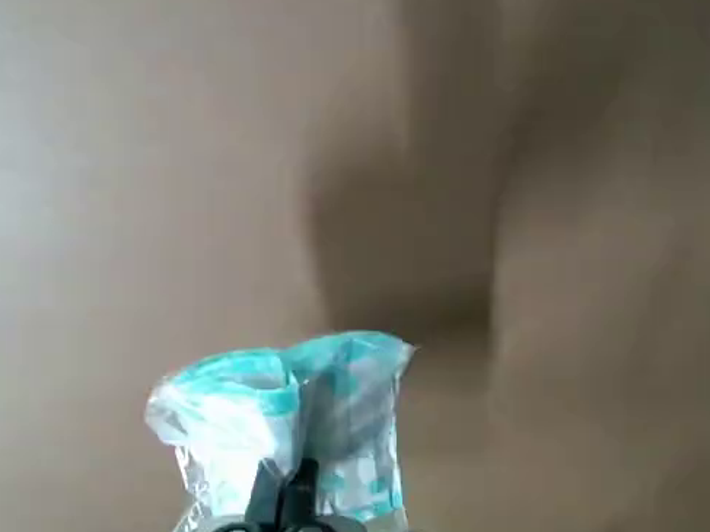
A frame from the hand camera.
At what distance from the camera does the point at 541,531 appear? Reply in plain English.
Roughly 13.6 in.
In three-dimensional space, how far apart are the point at 147,315 and the point at 164,273? Reply in plain English.
roughly 0.9 in
how far between the point at 219,219 and the point at 147,228
Reply in plain English.
Estimated: 0.9 in.
How long would a straight line from the point at 541,531 to the point at 632,229 be? Reply in plain English.
The distance is about 9.2 in.
Check whether the point at 147,315 lies at a greater depth than the point at 403,513.
Yes.
Tell me how far into the scene the point at 147,228 sits, measured from the camera. Reply in plain English.
6.7 in from the camera.
How far does the point at 632,229 lie from the point of view of this shot? Reply in plain English.
The camera is 7.5 in from the point at 632,229.
